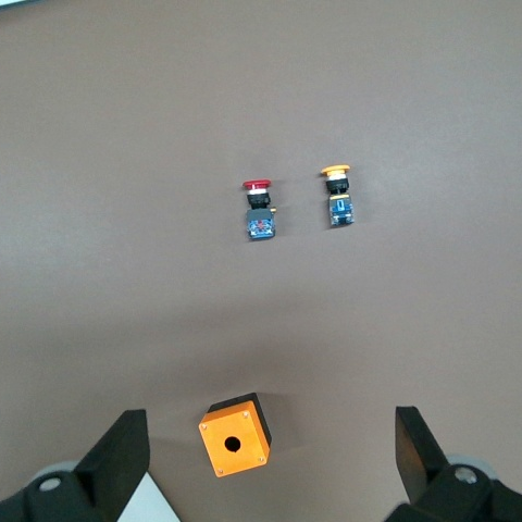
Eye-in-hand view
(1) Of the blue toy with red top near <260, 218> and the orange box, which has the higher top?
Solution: the orange box
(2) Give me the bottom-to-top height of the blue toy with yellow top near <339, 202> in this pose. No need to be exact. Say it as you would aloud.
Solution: thirty-four millimetres
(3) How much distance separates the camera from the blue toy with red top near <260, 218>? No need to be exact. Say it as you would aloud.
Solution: five hundred sixty-five millimetres
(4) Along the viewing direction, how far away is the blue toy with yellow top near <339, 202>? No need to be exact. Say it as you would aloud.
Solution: five hundred fifty millimetres
